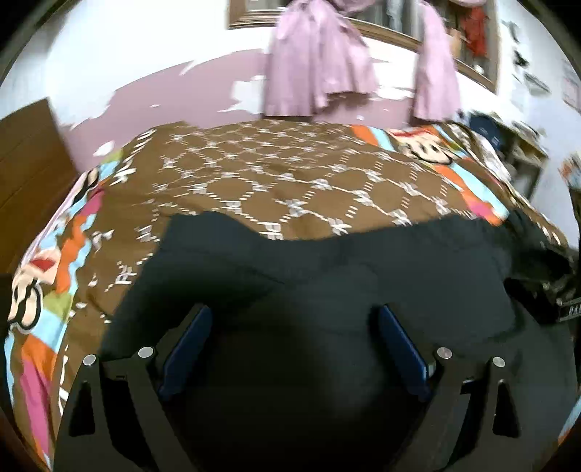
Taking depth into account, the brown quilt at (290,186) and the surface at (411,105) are one hundred centimetres apart.
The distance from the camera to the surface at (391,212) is thirty-three centimetres.
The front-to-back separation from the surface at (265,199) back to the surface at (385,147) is thirty-three centimetres.
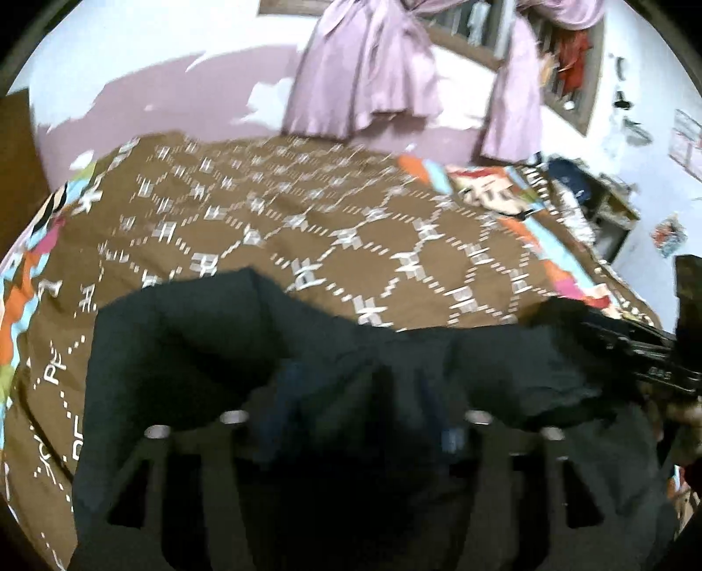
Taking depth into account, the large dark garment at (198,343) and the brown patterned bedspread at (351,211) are twenty-six centimetres apart.
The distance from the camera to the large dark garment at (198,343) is thirteen centimetres.
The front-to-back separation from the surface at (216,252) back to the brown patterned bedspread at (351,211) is ten centimetres.
